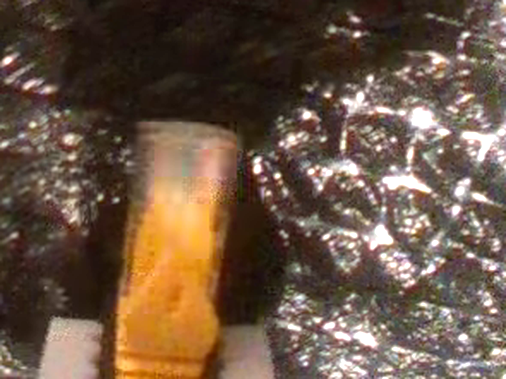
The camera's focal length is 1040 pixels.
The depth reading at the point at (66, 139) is 123 millimeters.
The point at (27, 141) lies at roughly 123 millimeters from the camera.
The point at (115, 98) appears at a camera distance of 122 millimeters.
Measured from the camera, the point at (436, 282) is 139 millimeters away.
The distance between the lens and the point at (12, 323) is 137 millimeters.
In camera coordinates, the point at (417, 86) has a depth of 124 millimeters.
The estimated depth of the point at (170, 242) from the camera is 119 millimeters.
